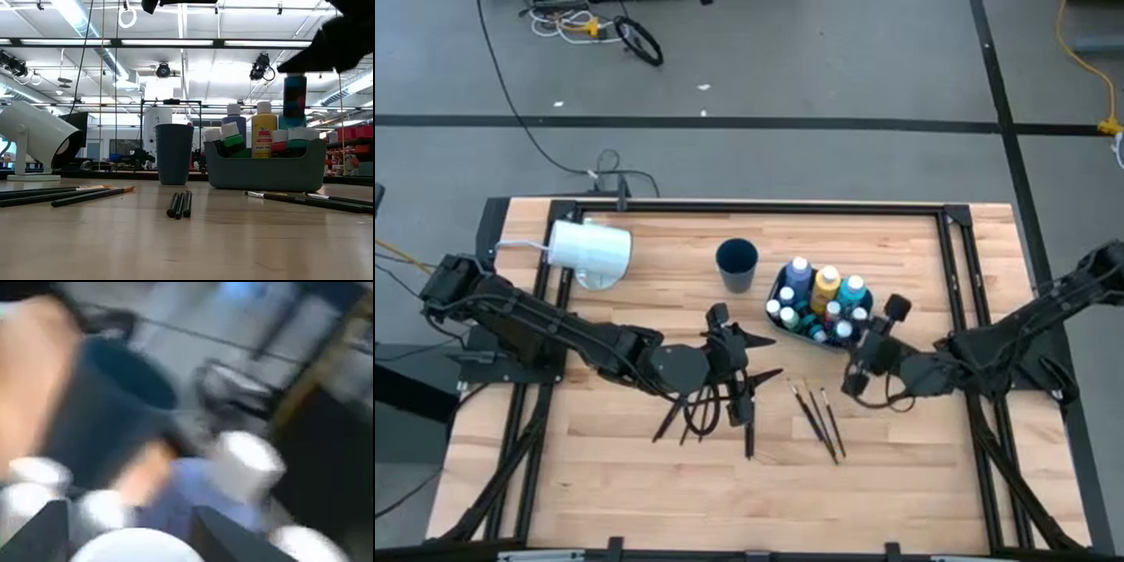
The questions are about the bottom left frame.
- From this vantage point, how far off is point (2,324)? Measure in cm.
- 59.1 cm.
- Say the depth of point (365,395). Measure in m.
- Roughly 2.836 m from the viewpoint.
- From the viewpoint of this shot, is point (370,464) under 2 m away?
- No
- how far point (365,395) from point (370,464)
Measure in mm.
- Close to 584 mm.
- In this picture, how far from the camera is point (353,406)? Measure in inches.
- Roughly 97.2 in.
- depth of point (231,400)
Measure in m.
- Close to 3.066 m.
